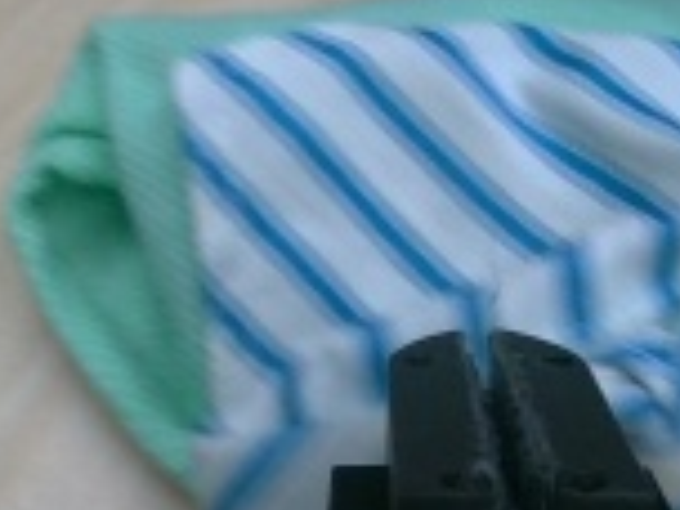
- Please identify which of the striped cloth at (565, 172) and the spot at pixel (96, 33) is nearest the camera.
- The striped cloth at (565, 172).
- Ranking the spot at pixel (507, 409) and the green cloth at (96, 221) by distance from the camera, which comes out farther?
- The green cloth at (96, 221).
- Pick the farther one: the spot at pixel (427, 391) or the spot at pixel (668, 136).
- The spot at pixel (668, 136).
